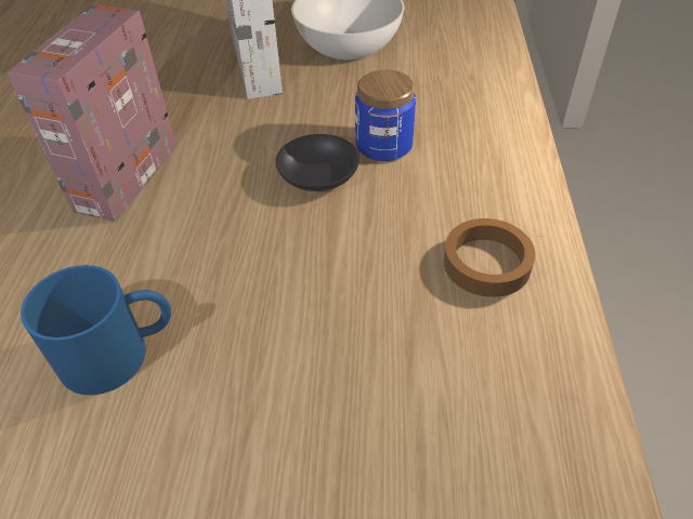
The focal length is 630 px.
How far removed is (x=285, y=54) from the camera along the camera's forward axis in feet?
3.41

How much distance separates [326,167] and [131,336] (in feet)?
1.16

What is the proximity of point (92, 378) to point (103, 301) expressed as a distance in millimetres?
84

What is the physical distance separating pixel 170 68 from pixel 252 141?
0.25m

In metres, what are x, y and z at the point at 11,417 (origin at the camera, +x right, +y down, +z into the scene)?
(-0.318, 0.150, 0.593)

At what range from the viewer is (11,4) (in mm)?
1185

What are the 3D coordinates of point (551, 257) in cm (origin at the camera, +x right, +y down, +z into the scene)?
(23.5, -0.2, 71.8)

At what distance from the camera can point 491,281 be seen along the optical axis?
0.66 meters

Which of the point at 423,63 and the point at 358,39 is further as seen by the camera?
the point at 423,63

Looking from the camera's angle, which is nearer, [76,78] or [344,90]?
[76,78]

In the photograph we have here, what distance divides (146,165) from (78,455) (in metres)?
0.39

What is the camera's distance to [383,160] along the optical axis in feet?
2.74

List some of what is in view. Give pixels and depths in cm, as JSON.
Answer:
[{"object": "jar", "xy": [384, 115], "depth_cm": 78.2}, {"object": "bowl", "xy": [348, 22], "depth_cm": 107.8}, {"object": "mug", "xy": [79, 309], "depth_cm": 63.6}]

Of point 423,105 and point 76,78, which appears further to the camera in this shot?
point 423,105

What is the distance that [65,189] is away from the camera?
756 millimetres

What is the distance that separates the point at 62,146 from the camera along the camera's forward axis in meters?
0.70

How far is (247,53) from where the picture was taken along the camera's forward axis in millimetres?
897

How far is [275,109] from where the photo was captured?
3.054 ft
